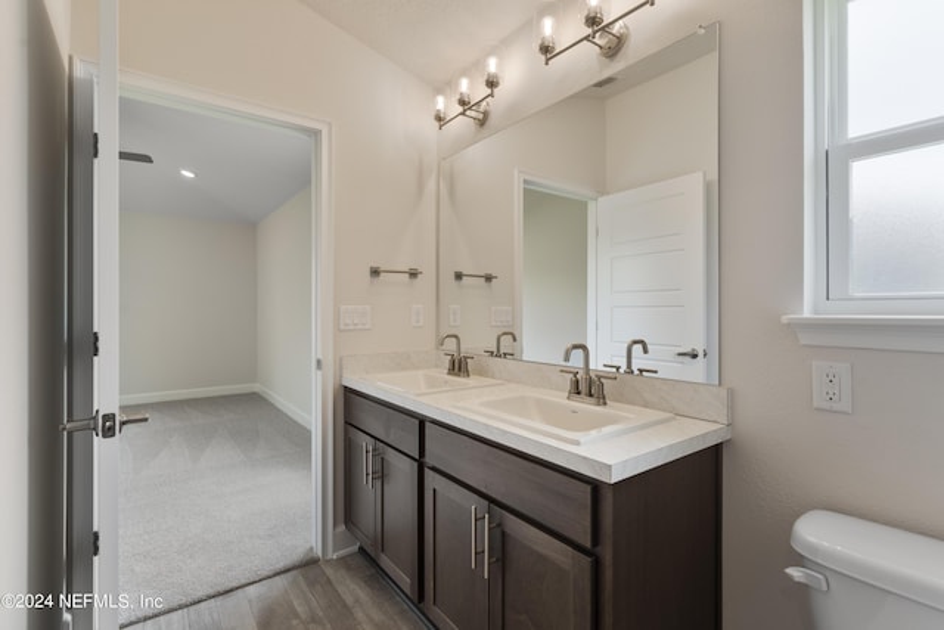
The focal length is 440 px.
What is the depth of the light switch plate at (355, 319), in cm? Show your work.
Endpoints: (338, 317), (371, 317)
Actual size ≈ 16.7 cm
Size in pixels = 371 - 338 = 33 px
Distance from the camera = focal length × actual size / size in pixels = 440 × 16.7 / 33 = 222.7 cm
